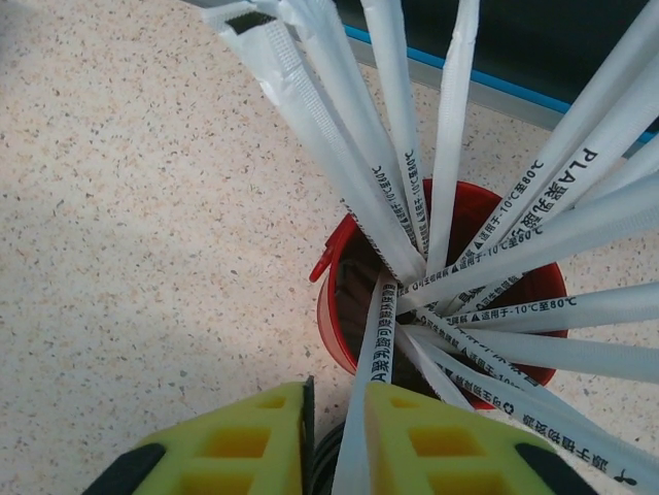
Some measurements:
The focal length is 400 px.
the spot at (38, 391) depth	24 cm
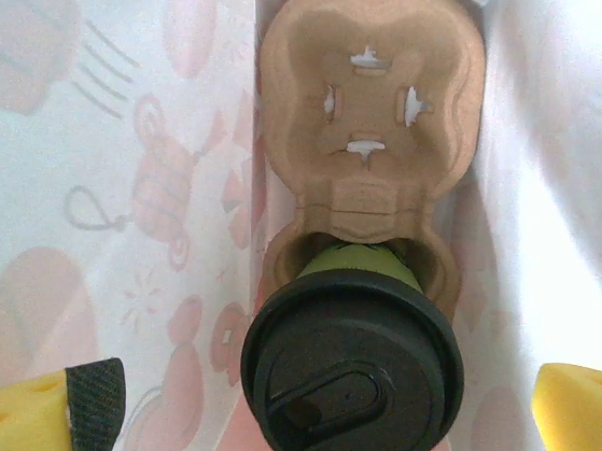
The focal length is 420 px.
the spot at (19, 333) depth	9 cm
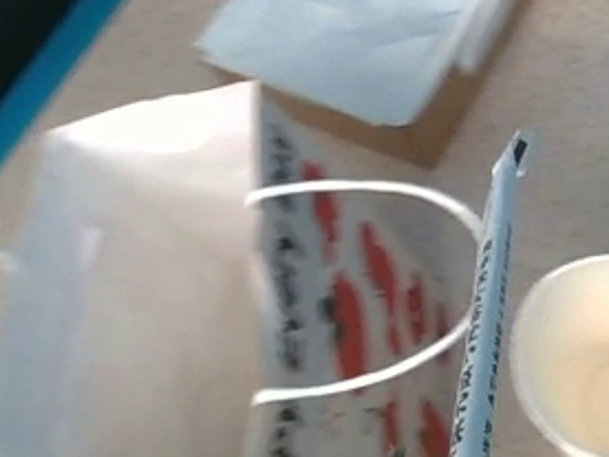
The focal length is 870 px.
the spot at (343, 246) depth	41 cm
